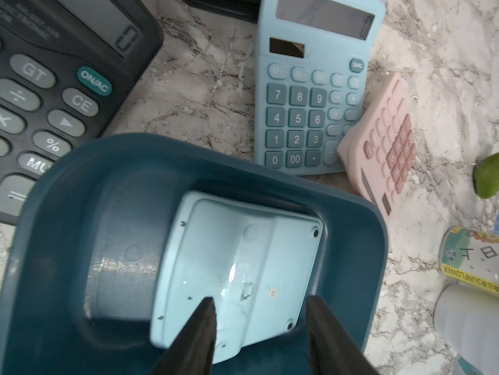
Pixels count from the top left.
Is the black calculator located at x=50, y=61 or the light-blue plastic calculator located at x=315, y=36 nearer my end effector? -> My pick is the black calculator.
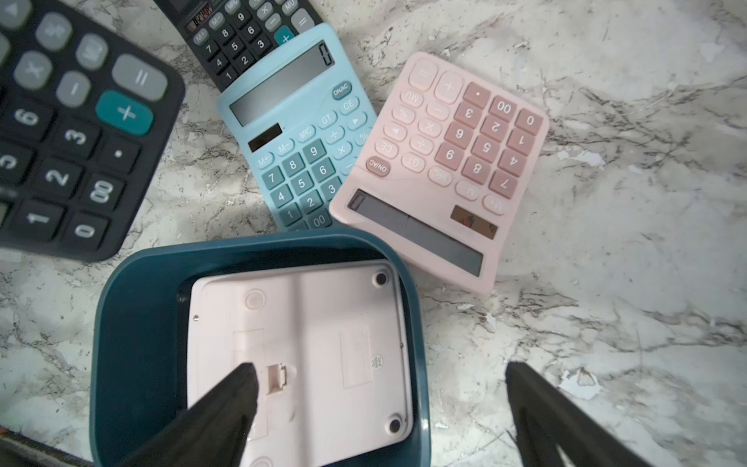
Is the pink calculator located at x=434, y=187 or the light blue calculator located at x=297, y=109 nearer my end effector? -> My pick is the pink calculator.
